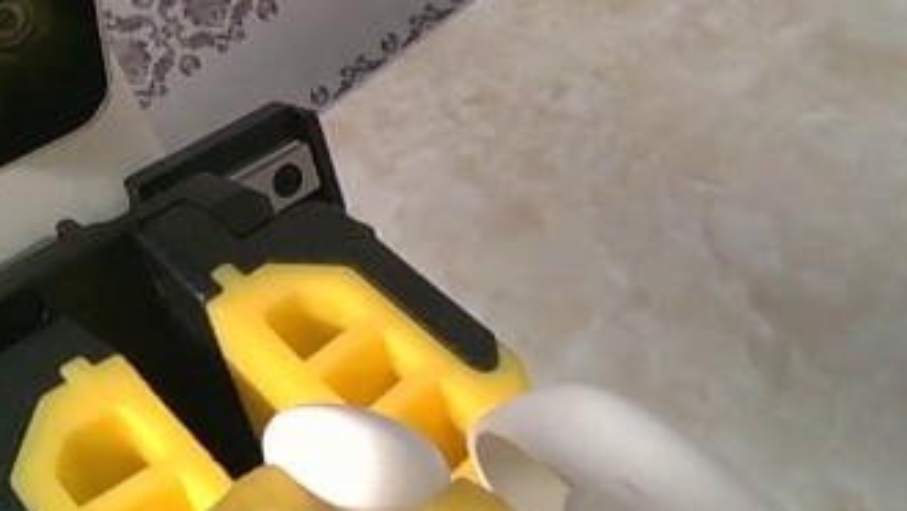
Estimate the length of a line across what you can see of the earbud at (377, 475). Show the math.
Real span ≈ 1.0 cm
Edges: (325, 507), (431, 443)
Span in the image = √((431 - 325)² + (507 - 443)²) = 124 px
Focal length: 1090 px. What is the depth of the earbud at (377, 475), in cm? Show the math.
Depth = focal length · real span / span in the image = 1090 · 1.0 / 124 = 8.8 cm
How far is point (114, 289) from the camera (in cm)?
16.1
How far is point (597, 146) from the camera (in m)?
0.548
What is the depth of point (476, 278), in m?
0.523
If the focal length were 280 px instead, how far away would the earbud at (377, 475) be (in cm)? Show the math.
Depth = focal length · real span / span in the image = 280 · 1.0 / 124 = 2.3 cm
